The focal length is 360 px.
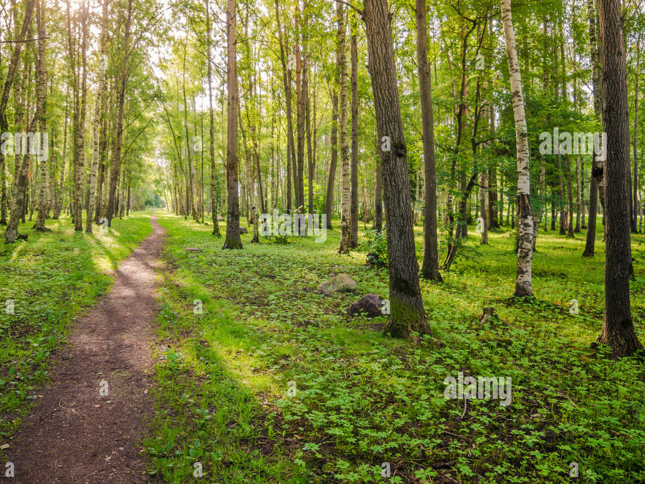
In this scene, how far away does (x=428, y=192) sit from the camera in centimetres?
1113

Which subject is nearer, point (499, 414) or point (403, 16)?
point (499, 414)

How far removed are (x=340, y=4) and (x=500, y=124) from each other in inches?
370

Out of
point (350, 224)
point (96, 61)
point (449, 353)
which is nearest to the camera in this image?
point (449, 353)

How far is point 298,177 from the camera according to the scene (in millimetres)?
23686

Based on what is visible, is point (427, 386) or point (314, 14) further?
point (314, 14)

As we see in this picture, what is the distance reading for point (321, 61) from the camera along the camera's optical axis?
2549cm

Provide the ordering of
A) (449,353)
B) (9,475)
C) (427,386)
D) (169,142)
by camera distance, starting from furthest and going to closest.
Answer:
(169,142), (449,353), (427,386), (9,475)

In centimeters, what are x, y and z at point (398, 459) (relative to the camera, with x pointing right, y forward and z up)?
(82, 391, -237)

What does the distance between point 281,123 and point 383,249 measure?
2163cm

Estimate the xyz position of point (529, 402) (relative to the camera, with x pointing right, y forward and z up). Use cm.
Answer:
(293, 533, -230)

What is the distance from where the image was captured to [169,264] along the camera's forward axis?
1443 cm

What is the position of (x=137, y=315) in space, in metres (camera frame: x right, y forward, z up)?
(-4.60, 8.48, -1.82)

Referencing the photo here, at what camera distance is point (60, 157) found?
36.2 meters

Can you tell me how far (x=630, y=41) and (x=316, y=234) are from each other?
73.9 feet

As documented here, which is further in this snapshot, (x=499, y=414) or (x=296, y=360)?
(x=296, y=360)

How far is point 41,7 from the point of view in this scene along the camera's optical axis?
19.5m

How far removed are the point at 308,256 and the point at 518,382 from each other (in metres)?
11.4

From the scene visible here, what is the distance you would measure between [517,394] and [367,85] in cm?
2443

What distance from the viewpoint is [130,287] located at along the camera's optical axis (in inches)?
424

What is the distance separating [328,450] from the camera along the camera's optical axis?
13.1ft

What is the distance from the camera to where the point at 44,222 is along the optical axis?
2138 centimetres

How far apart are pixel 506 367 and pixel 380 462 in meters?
3.56
